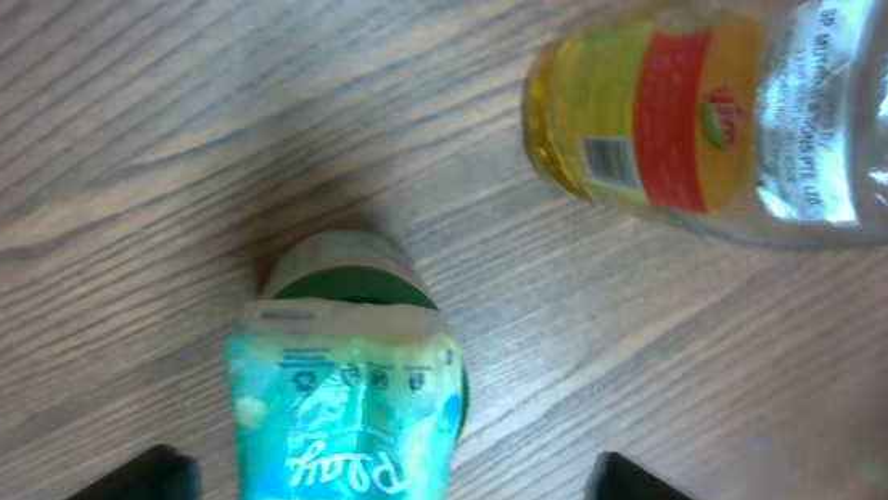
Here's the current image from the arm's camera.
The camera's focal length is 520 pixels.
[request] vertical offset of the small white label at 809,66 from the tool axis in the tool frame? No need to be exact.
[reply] Up by 0.07 m.
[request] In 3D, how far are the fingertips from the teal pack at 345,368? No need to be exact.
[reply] 0.03 m.
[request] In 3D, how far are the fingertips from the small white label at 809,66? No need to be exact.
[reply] 0.10 m.
